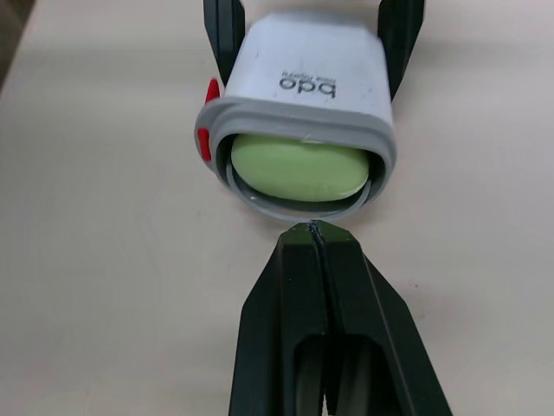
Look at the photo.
Any idea how far the spot at pixel column 363, row 142 is from the spot at pixel column 434, row 373?
a. 73 mm b. 49 mm
a
Any idea how far the spot at pixel column 209, row 166 is from the spot at pixel column 325, row 394?
a. 46 mm b. 86 mm
b
Any idea how far the spot at pixel column 293, row 61 is from the spot at pixel column 278, row 153?
a. 36 mm b. 75 mm
a
Which lies at a shorter distance from the camera: the spot at pixel column 434, row 373 or the spot at pixel column 351, row 148?
a. the spot at pixel column 434, row 373 b. the spot at pixel column 351, row 148
a
quick check: the spot at pixel column 363, row 142 or the spot at pixel column 325, row 394 closer to cam?
a. the spot at pixel column 363, row 142 b. the spot at pixel column 325, row 394
b
depth of the spot at pixel column 209, row 166
a. 59 mm b. 124 mm
b
